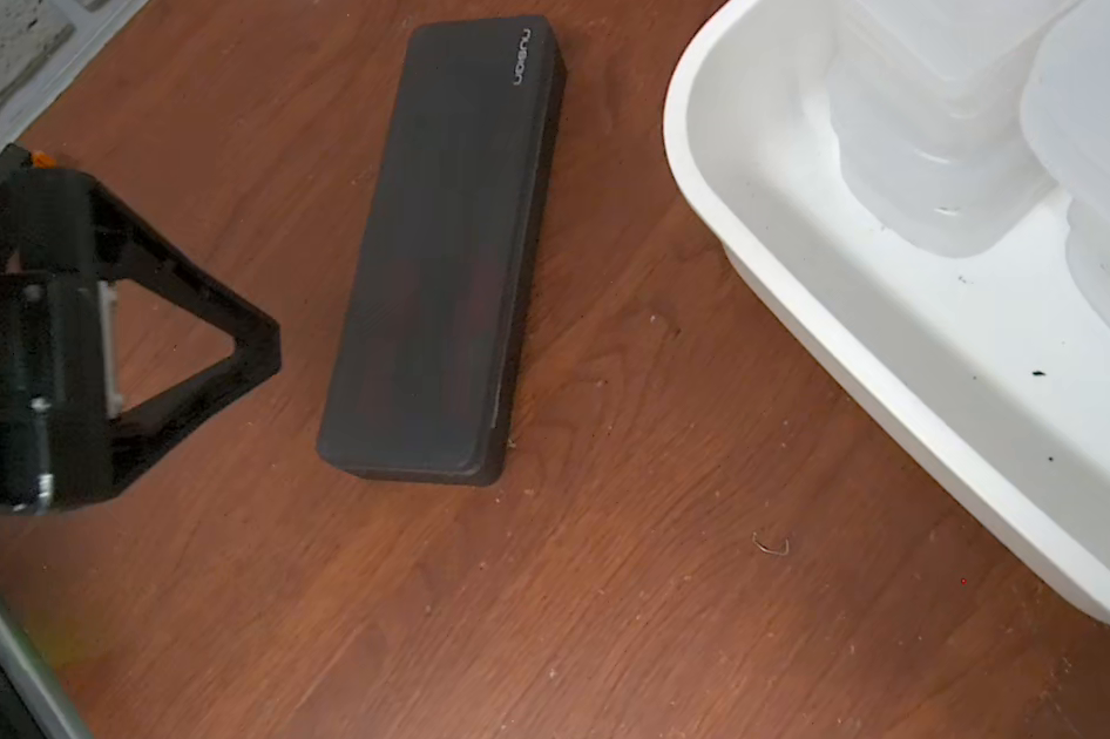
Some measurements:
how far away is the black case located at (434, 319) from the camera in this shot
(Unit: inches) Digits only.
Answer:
12.8
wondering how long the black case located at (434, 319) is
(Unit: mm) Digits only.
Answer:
198
